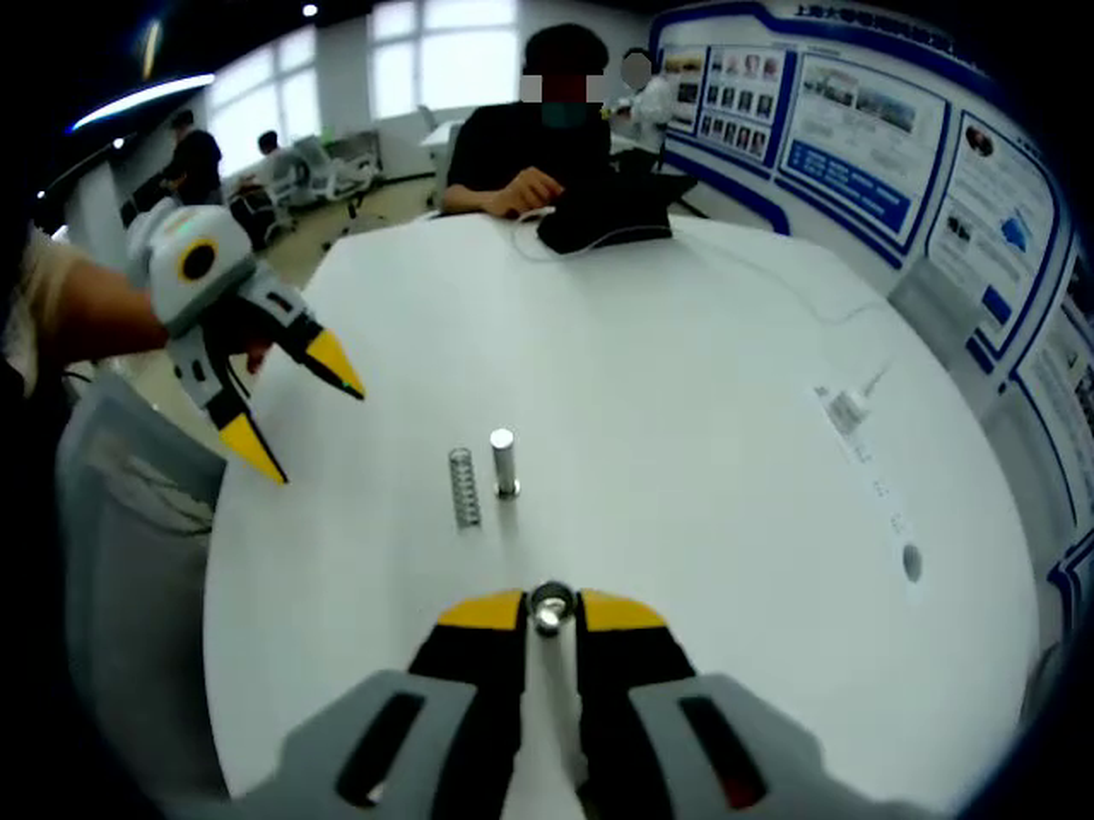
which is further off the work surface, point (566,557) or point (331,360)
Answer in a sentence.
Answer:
Of point (566,557) and point (331,360), point (331,360) is higher.
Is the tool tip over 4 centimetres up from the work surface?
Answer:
yes
